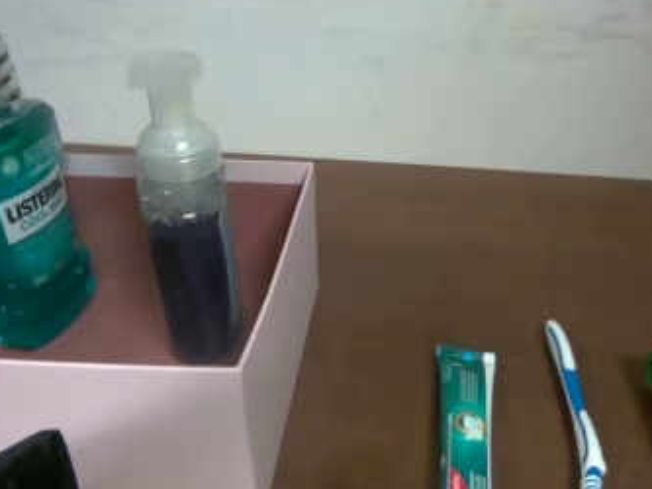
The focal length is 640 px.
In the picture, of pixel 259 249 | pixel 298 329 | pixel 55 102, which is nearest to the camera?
pixel 298 329

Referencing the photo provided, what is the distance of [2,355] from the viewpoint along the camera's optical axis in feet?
1.27

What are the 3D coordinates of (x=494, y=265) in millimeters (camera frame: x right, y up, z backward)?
(126, -15, -463)

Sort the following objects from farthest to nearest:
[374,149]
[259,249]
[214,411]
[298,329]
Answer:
[374,149] > [259,249] > [298,329] > [214,411]

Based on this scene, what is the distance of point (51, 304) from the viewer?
388mm

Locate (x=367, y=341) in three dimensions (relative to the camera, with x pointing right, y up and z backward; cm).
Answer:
(2.6, -6.0, -39.3)

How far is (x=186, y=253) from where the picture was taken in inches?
13.30

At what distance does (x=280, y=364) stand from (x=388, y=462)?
71 millimetres

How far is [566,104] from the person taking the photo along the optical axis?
567 millimetres

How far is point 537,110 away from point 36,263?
43.6 centimetres

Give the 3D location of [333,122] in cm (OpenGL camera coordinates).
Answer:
(0.9, 12.0, -62.3)

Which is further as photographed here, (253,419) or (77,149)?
(77,149)

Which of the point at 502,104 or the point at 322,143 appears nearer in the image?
the point at 502,104

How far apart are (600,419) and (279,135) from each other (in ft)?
1.38

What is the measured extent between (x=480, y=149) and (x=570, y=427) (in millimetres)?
340

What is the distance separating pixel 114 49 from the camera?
2.071 feet

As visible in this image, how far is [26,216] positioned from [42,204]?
0.039ft

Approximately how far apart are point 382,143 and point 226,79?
16.4cm

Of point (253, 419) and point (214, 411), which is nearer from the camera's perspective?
point (214, 411)

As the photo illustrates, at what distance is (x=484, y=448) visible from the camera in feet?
0.95

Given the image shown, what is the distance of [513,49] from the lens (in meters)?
0.55

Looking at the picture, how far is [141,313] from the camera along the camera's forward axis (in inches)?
16.68

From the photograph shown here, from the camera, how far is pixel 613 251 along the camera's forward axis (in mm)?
475
